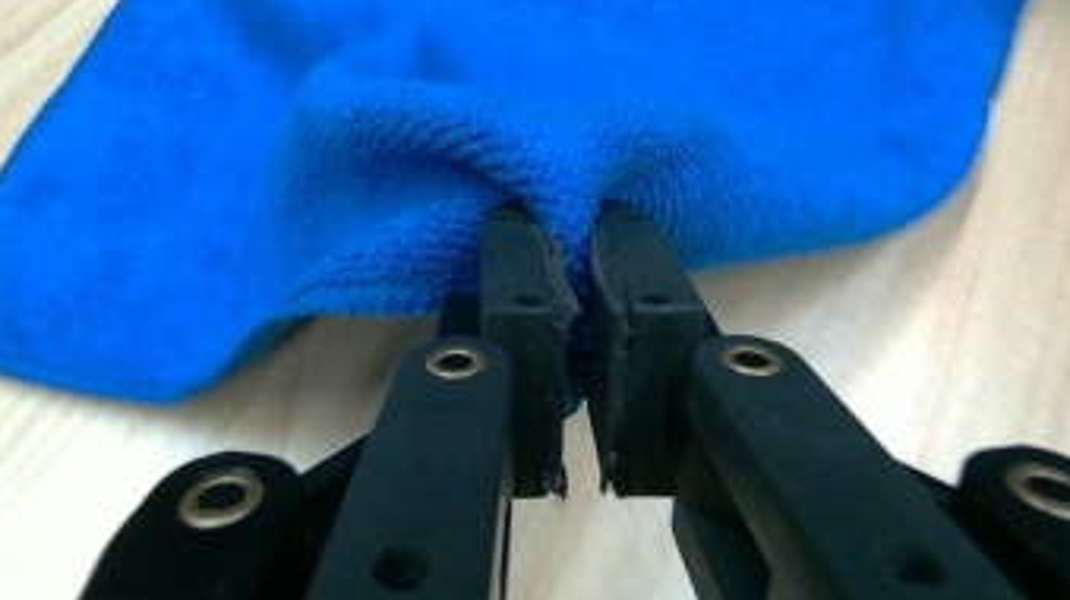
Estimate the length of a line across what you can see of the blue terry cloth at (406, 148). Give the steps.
Physical size ≈ 28.1 cm
Edges: (17, 148), (973, 148)
Apparent size = 973 - 17 = 956 px
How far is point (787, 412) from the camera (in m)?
0.07
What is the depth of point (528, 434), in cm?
8.8
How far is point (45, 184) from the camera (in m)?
0.20
